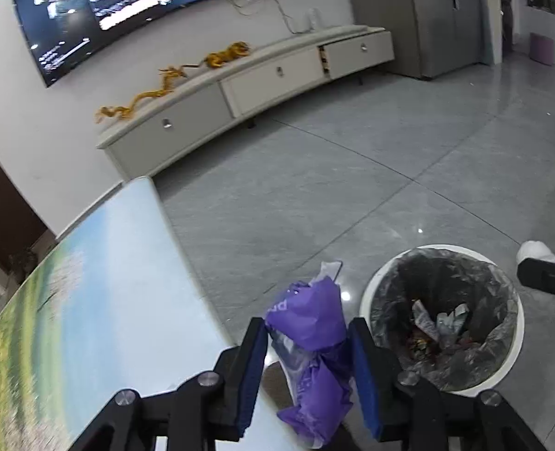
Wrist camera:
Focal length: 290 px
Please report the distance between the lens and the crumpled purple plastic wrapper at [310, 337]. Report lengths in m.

Around 0.098 m.

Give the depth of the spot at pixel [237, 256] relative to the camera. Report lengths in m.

Around 0.889 m.

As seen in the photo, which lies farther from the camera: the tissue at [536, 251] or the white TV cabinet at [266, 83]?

The white TV cabinet.

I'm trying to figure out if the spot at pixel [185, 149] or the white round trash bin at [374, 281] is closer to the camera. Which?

The white round trash bin at [374, 281].

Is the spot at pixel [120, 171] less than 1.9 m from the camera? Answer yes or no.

Yes.

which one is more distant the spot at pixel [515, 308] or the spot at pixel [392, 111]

The spot at pixel [392, 111].

